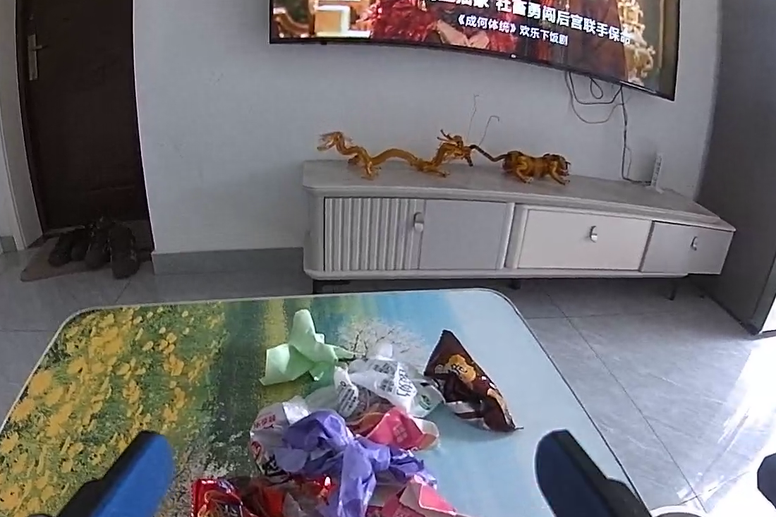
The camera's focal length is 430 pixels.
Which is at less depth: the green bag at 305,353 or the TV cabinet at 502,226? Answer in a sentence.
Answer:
Out of the green bag at 305,353 and the TV cabinet at 502,226, closest to the camera is the green bag.
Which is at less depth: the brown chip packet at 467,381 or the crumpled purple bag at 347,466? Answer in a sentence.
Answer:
Out of the brown chip packet at 467,381 and the crumpled purple bag at 347,466, closest to the camera is the crumpled purple bag.
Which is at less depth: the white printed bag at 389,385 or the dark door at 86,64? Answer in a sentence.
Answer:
Out of the white printed bag at 389,385 and the dark door at 86,64, closest to the camera is the white printed bag.
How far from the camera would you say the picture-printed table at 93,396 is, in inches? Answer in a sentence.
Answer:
Relative to the camera, the picture-printed table at 93,396 sits at a depth of 15 in.
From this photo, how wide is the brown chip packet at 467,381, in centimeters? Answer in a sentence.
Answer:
The brown chip packet at 467,381 is approximately 4 cm in width.
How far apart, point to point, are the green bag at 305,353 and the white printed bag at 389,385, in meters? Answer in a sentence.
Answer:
Measured point to point, the green bag at 305,353 and the white printed bag at 389,385 are 0.10 m apart.
